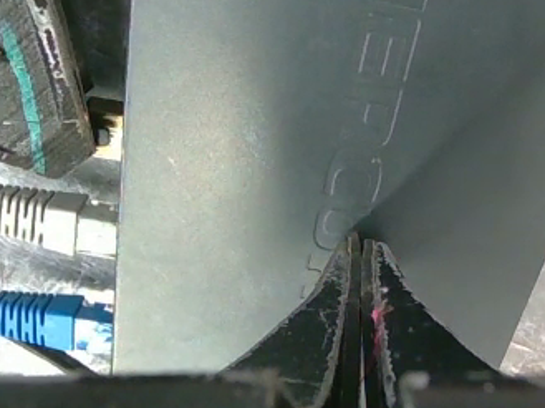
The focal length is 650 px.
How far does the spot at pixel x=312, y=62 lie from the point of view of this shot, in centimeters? about 12.8 cm
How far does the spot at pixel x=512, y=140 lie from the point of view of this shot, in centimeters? about 13.1 cm
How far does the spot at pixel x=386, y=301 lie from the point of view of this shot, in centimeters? about 10.5 cm
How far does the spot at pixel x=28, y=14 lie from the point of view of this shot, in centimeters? about 11.3 cm
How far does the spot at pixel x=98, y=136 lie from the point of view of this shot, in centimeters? about 14.9 cm
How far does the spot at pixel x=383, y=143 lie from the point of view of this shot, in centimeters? about 13.5 cm
